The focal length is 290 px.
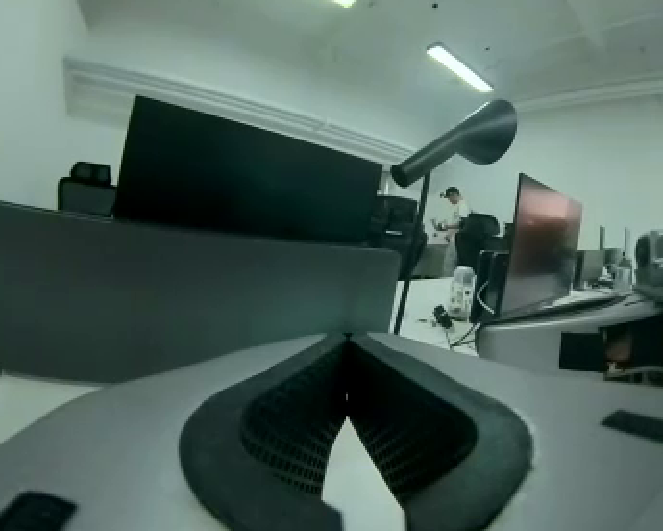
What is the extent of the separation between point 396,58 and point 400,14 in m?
0.831

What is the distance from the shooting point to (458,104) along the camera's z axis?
13.576 feet

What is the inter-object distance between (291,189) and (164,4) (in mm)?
3447

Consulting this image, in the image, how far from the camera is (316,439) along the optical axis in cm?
9.9

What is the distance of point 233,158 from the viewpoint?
535 mm

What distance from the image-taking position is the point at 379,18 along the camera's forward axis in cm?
250.8

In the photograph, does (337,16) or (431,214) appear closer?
(337,16)

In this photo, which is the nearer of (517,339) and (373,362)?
(373,362)

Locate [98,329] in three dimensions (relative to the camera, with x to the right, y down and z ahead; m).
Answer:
(-0.324, 0.107, 0.359)

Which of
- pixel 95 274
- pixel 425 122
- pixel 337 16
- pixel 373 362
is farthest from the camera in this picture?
pixel 425 122

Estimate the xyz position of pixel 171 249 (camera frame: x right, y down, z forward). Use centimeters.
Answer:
(-22.3, -1.5, 38.3)

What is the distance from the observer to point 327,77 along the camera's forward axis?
3.169 metres

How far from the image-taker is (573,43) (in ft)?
7.081

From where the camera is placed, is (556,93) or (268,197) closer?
(268,197)

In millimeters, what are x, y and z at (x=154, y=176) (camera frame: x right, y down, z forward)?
(-330, -150, 473)

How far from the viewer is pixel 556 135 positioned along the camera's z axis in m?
3.013

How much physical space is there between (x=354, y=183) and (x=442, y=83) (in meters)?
4.248

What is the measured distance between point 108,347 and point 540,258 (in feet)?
3.273

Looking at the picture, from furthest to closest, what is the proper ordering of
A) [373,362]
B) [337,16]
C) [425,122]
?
[425,122]
[337,16]
[373,362]

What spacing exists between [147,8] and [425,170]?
144.15 inches

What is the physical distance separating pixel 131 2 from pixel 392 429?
156.21 inches

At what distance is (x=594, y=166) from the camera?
2692 millimetres

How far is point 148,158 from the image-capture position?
457 millimetres
